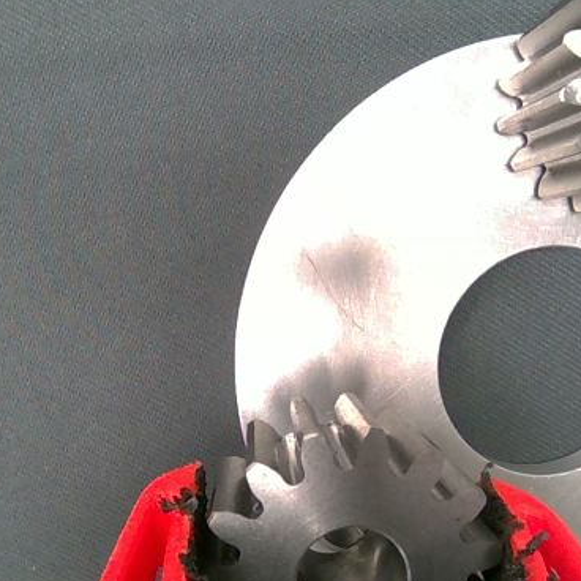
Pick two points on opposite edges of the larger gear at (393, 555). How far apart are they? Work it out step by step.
Real size ≈ 3.5 cm
Endpoints: (237, 555), (499, 555)
Apparent size = 499 − 237 = 262 px
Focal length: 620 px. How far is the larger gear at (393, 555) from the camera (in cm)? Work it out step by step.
Depth = focal length × real size / apparent size = 620 × 3.5 / 262 = 8.3 cm
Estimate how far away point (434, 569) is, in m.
0.082
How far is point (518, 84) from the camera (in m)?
0.127
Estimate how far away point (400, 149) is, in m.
0.133
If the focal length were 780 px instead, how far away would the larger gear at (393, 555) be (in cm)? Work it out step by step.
Depth = focal length × real size / apparent size = 780 × 3.5 / 262 = 10.4 cm
